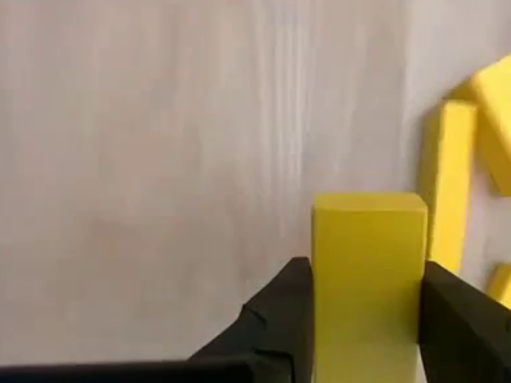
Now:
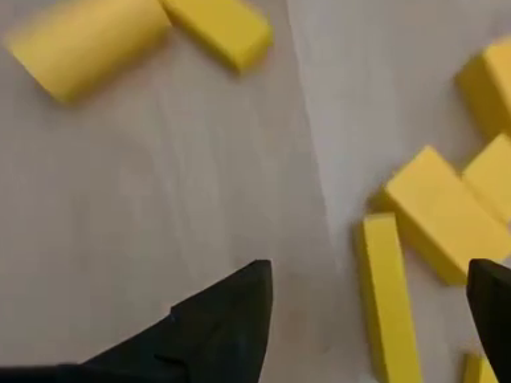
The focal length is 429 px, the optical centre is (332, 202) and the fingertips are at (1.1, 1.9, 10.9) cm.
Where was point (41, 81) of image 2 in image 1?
out of view
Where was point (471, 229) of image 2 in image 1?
out of view
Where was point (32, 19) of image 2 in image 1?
out of view
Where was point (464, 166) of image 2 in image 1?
out of view
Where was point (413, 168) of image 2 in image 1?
[506, 65]
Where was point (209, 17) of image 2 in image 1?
out of view
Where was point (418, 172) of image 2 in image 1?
[510, 70]
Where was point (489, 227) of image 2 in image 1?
out of view
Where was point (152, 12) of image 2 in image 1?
out of view
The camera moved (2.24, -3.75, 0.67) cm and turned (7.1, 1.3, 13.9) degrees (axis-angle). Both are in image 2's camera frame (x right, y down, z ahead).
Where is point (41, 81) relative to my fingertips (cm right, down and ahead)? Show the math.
Same point in image 1: out of view, so can't triangulate
Depth by eye ≈ 17.7 cm
Right of the camera ≈ -12.2 cm
Down from the camera ≈ -5.1 cm
From the fingertips = (right, down, depth) - fingertips = (-12.2, -5.1, 17.7) - (1.1, 1.9, 10.9) = (-13.3, -7.0, 6.8) cm
Is that point where the fingertips would close? no
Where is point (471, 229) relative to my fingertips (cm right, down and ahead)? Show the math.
Same point in image 1: out of view, so can't triangulate
Depth by eye ≈ 18.7 cm
Right of the camera = (x - centre x) × depth / focal length = (471 - 332) × 18.7 / 429 = 6.1 cm
Down from the camera = (y - centre y) × depth / focal length = (229 - 202) × 18.7 / 429 = 1.2 cm
From the fingertips = (right, down, depth) - fingertips = (6.1, 1.2, 18.7) - (1.1, 1.9, 10.9) = (5.0, -0.7, 7.8) cm
Is that point where the fingertips would close? no
